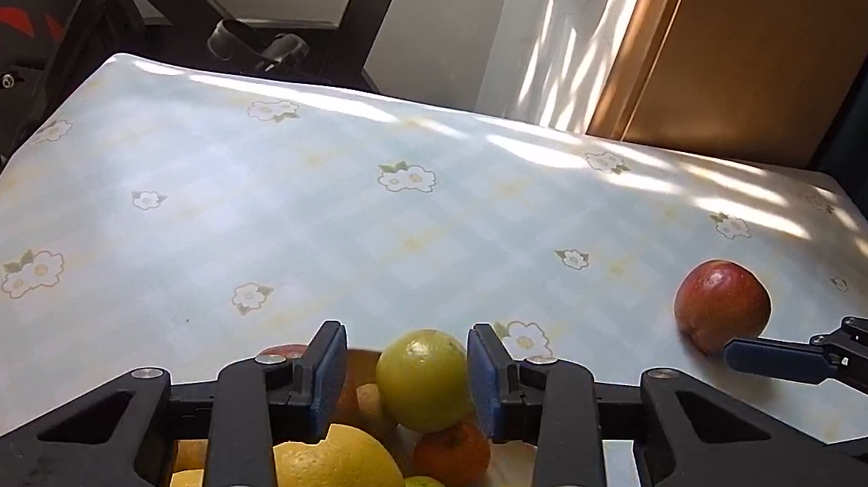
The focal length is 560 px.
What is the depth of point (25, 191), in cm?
34.4
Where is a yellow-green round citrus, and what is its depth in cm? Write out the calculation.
Position in the image: (420, 370)
Edges: (416, 330), (428, 432)
Apparent span = sqrt((428 - 416)^2 + (432 - 330)^2) = 103 px
Actual span: about 4.7 cm
Depth = focal length * actual span / apparent span = 560 * 4.7 / 103 = 25.6 cm
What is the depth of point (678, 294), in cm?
35.5
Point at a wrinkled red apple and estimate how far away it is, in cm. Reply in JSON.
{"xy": [720, 303], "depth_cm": 31.8}
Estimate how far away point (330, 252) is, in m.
0.360
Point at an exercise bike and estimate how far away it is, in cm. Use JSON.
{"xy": [37, 8], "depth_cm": 72.3}
